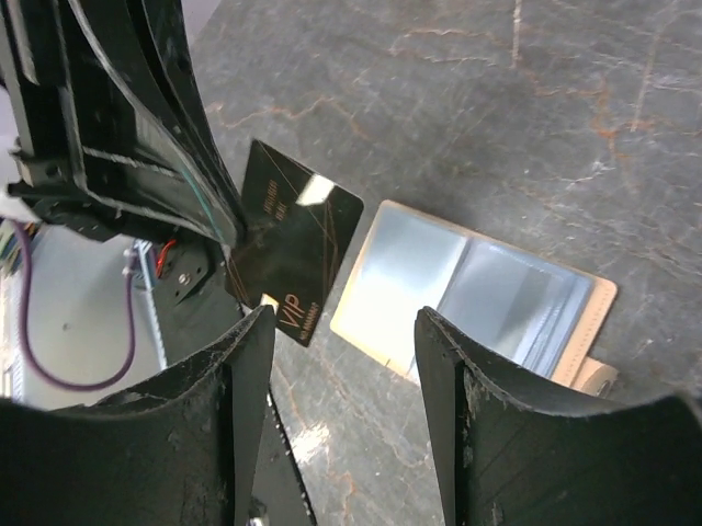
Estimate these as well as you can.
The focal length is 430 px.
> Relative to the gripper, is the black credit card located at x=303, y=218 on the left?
Yes.
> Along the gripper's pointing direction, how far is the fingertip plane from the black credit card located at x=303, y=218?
Roughly 4.3 cm.
